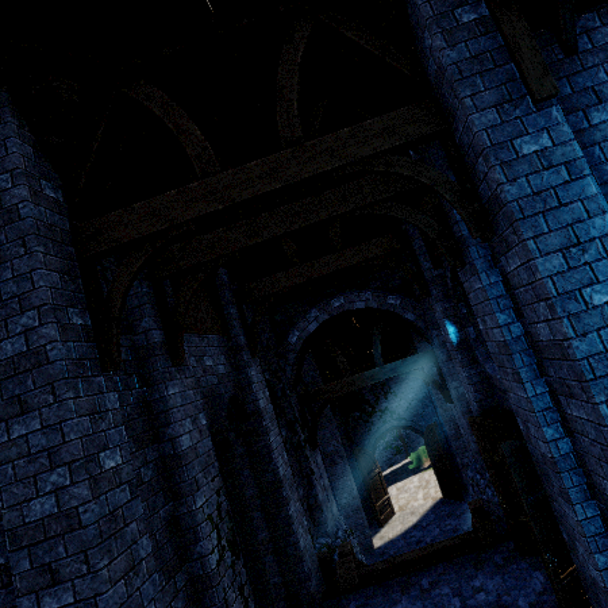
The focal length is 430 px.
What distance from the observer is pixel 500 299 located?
5468 millimetres

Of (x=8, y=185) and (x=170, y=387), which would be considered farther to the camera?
(x=170, y=387)

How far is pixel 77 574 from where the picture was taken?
4.11 metres

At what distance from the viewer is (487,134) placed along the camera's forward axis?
3824 mm

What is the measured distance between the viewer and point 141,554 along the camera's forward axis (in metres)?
4.63

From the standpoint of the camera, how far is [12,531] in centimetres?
425

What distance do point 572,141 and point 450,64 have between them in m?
1.36

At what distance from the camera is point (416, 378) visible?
21.3 meters

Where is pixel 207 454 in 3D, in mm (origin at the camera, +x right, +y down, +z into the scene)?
(-1373, 2171, 6667)

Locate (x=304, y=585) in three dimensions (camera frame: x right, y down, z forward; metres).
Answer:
(0.07, 5.67, 9.29)

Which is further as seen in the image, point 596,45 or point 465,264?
point 465,264

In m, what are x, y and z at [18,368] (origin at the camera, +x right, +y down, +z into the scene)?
(-2.68, 0.58, 4.40)

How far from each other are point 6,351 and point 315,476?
981 centimetres

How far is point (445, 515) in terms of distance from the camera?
1871 cm

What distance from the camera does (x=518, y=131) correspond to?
12.4 feet

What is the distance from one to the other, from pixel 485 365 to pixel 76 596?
6.95 m

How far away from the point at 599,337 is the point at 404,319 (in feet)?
30.9

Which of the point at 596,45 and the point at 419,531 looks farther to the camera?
the point at 419,531

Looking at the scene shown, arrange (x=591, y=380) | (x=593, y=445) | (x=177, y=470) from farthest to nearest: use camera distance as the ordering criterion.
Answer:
1. (x=177, y=470)
2. (x=593, y=445)
3. (x=591, y=380)

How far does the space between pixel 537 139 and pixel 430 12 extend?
66.3 inches

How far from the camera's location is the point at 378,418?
70.4ft

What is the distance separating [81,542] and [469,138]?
5.14 m

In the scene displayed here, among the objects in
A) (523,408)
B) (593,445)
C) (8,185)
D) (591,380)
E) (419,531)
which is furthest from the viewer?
(419,531)
